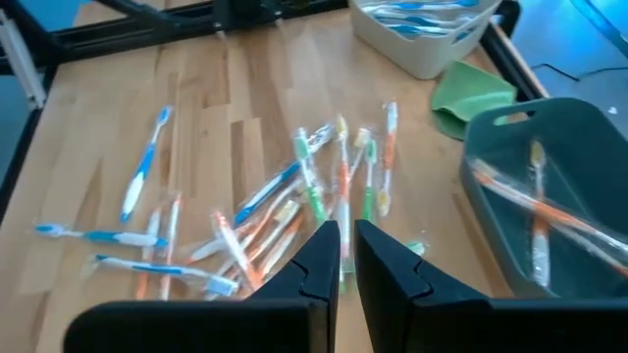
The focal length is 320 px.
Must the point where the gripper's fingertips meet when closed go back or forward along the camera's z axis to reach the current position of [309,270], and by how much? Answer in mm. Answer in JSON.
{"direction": "back", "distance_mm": 41}

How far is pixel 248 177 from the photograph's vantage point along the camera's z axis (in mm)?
417

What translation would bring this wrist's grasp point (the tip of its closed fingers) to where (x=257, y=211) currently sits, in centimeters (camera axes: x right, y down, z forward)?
(-8.5, 2.3, 26.8)

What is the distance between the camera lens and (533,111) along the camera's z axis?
35.1 centimetres

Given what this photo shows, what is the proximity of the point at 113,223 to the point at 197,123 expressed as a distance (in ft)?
0.580

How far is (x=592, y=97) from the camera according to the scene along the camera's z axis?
1431mm

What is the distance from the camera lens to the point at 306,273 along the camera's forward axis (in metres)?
0.067

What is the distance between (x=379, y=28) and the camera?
0.471 meters

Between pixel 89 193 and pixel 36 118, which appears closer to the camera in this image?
pixel 89 193

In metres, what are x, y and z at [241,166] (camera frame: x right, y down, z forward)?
(-0.105, -0.014, 0.428)

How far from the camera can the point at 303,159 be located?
384 mm

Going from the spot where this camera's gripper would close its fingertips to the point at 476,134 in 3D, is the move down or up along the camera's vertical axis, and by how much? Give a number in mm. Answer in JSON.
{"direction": "up", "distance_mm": 65}

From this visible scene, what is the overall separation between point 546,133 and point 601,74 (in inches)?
63.68

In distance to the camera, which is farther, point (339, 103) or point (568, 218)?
point (339, 103)

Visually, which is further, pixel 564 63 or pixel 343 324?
pixel 564 63

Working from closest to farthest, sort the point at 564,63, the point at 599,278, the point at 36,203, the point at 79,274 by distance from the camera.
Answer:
the point at 599,278 → the point at 79,274 → the point at 36,203 → the point at 564,63

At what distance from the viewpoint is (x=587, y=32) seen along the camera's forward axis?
1.643 metres

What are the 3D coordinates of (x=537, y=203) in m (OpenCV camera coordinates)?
(0.227, 0.028, 0.329)

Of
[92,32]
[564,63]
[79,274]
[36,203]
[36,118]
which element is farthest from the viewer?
[564,63]

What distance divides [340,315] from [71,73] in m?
0.616

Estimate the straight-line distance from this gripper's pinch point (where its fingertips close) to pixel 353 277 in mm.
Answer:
247

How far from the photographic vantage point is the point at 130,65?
55.6 centimetres

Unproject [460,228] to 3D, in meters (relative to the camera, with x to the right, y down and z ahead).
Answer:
(0.159, 0.060, 0.358)

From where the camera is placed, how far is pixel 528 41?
5.428 ft

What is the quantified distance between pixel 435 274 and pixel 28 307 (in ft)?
1.569

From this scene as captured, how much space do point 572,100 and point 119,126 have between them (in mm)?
598

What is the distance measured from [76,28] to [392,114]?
60.7 centimetres
